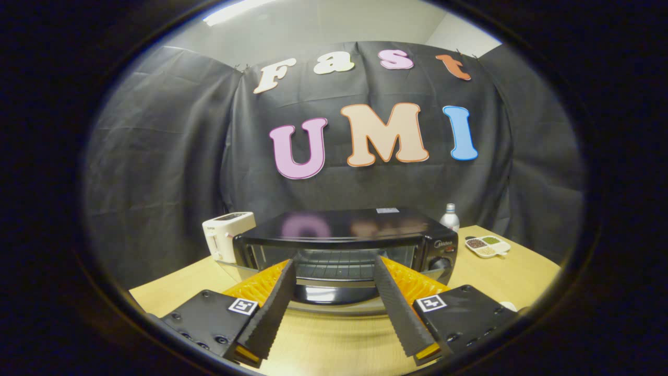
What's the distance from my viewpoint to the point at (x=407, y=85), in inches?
24.1 inches
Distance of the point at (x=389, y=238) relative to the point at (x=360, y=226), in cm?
6.6 centimeters
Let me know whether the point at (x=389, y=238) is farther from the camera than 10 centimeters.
yes
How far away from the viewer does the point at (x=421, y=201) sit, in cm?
66.4 centimeters
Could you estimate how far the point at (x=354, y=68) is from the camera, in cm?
65.8 centimeters
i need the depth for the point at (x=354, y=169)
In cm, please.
69.9 centimeters
